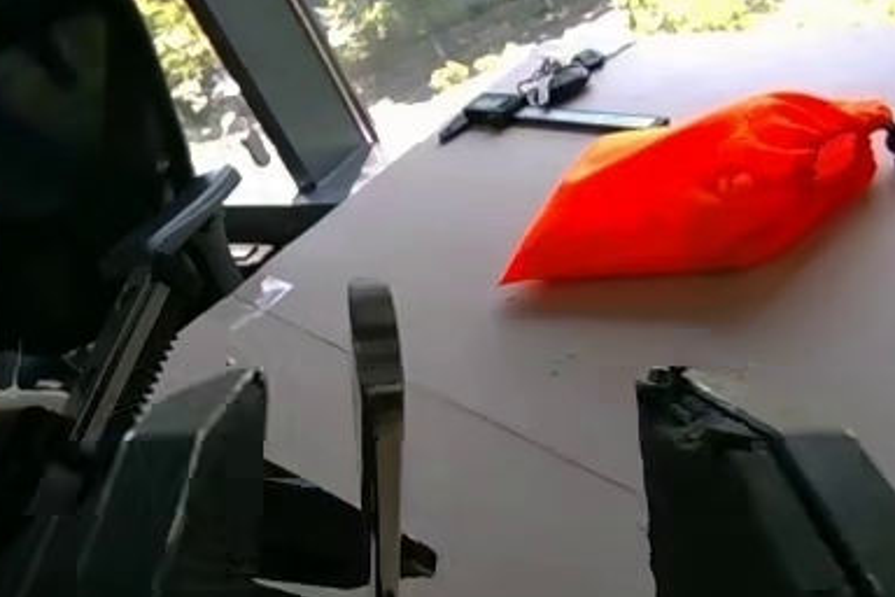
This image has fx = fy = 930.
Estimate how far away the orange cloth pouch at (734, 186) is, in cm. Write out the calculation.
Physical span ≈ 18.8 cm
Opposite edges: (520, 244), (876, 148)
Span in the image = √((876 - 520)² + (244 - 148)²) = 369 px
Distance from the camera = focal length × physical span / span in the image = 930 × 18.8 / 369 = 47.4 cm
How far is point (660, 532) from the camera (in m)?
0.092
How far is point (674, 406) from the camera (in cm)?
8.9
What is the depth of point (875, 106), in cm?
46.3
